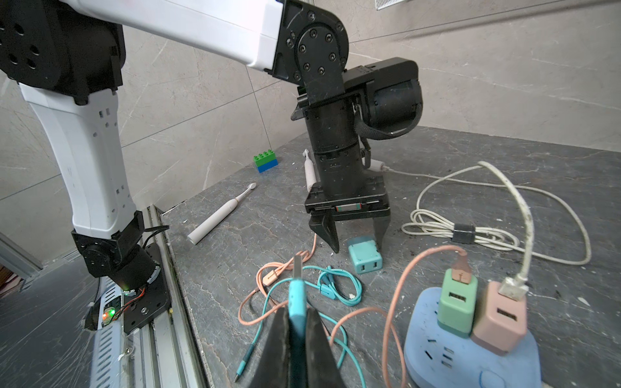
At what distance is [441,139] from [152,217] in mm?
791

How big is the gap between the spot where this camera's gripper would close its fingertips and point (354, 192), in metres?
0.184

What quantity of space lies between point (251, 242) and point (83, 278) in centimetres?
38.8

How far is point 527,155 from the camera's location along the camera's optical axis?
428 mm

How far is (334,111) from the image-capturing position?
0.748 feet

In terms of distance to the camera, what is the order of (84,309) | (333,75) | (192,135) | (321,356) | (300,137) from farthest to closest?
(300,137), (192,135), (84,309), (333,75), (321,356)

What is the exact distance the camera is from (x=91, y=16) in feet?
0.648

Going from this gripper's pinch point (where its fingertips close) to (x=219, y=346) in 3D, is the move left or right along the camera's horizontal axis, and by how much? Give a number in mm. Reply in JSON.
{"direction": "left", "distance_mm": 108}

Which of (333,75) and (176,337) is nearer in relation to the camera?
(333,75)

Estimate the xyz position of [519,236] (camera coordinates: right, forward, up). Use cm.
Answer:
(31.3, 30.8, -5.5)

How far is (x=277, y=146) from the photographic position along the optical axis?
2.814 ft

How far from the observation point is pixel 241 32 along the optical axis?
0.631 feet

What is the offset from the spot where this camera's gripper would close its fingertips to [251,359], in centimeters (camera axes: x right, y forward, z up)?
(-6.0, 17.8, -14.3)

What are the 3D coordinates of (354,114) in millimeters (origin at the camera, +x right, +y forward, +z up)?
(61, 242, 83)

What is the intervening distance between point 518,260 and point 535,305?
58 millimetres

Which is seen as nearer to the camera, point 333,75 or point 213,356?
point 333,75

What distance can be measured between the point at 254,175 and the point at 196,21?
0.470m

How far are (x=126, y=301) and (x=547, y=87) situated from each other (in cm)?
87.2

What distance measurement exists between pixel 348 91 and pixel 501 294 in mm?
222

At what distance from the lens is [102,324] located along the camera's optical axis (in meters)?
0.362

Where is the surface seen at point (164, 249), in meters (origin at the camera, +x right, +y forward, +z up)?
(-0.297, 0.481, -0.113)

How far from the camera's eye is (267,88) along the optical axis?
76.6 centimetres

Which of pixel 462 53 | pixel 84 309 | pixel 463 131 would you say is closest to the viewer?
pixel 84 309

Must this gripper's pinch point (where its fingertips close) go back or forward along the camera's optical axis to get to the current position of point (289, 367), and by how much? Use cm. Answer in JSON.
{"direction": "back", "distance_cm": 3.0}

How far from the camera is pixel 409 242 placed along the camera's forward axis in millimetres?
344

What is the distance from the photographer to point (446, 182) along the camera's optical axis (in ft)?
1.401
